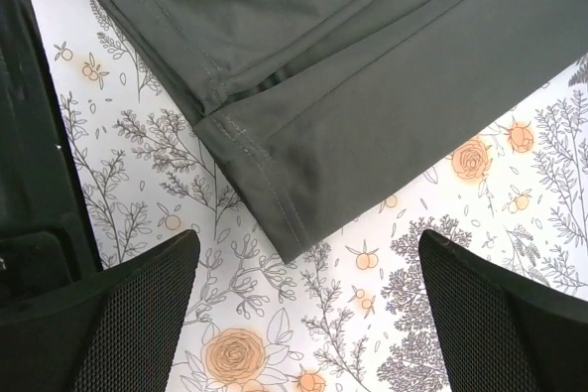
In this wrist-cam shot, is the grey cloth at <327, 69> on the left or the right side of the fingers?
right

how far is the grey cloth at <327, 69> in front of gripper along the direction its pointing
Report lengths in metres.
0.116

